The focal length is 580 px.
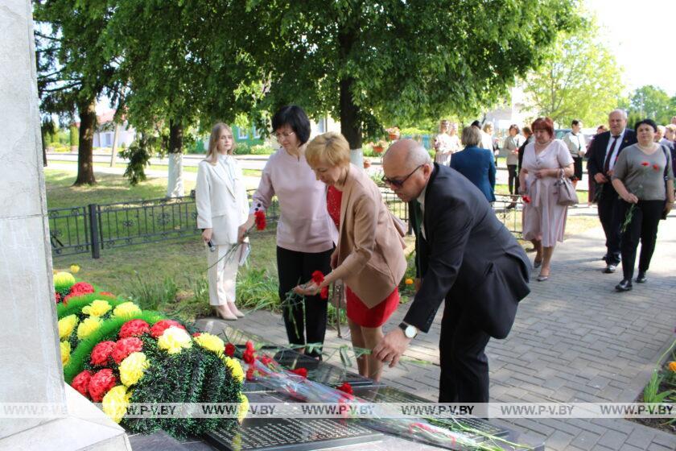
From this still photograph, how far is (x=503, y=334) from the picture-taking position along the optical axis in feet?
9.77

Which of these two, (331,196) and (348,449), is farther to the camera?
(331,196)

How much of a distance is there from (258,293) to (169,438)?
4.50 metres

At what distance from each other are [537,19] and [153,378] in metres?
10.9

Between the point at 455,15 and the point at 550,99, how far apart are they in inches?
1116

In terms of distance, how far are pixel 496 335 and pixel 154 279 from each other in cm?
579

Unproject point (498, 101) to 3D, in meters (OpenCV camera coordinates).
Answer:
(3.54, -2.74, 12.79)

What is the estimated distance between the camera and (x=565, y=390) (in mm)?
4195

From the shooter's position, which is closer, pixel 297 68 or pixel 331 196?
pixel 331 196

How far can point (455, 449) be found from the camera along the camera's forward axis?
2330 mm

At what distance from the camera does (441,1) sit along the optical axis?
9.88 metres

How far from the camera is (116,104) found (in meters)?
17.5

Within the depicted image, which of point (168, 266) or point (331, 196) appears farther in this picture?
point (168, 266)

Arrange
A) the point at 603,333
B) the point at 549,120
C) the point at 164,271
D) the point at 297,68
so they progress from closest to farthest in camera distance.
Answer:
the point at 603,333
the point at 549,120
the point at 164,271
the point at 297,68

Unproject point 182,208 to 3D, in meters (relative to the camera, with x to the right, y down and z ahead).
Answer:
(-4.12, -0.44, 15.35)

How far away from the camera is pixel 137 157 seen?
17.1m

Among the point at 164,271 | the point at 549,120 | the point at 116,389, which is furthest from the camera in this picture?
the point at 164,271

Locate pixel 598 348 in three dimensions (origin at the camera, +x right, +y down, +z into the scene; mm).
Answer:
(2252, 1062, 5020)

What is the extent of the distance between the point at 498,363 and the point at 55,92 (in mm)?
17888

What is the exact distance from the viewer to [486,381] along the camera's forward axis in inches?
126

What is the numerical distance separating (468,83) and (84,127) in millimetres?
14382

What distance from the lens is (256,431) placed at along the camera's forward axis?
2301mm

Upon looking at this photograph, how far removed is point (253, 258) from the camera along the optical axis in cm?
924
